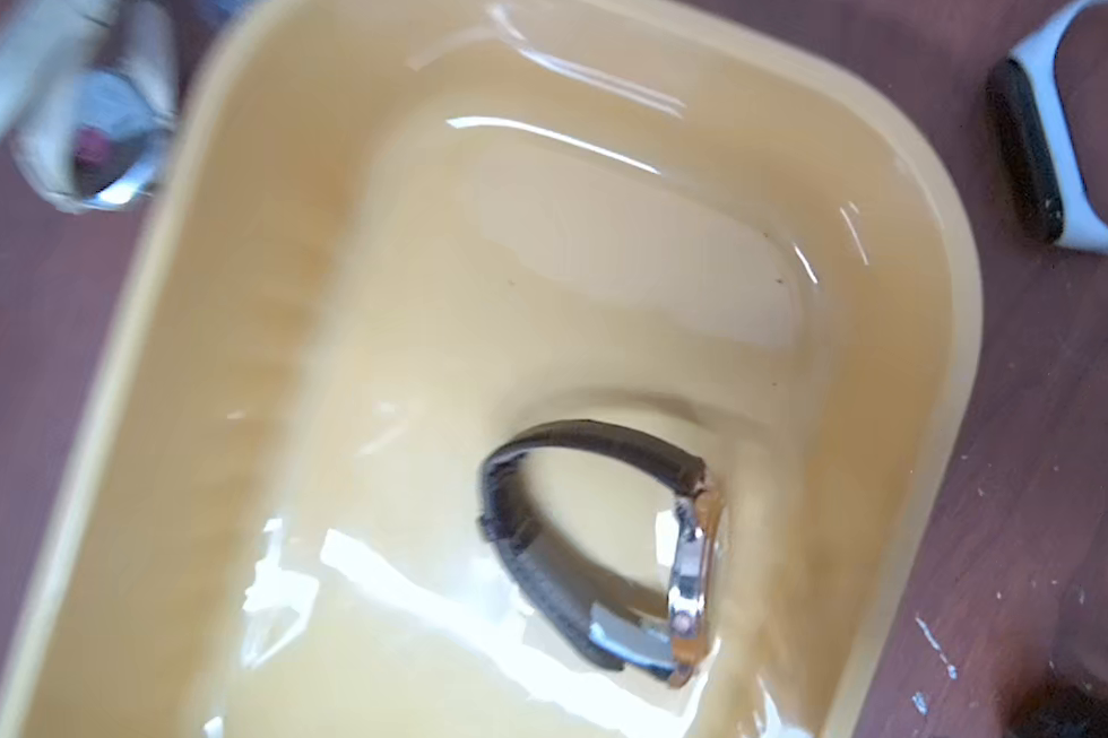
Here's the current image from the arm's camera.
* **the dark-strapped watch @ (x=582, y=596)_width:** 2.3 inches
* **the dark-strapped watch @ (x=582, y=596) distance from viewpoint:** 7.8 inches
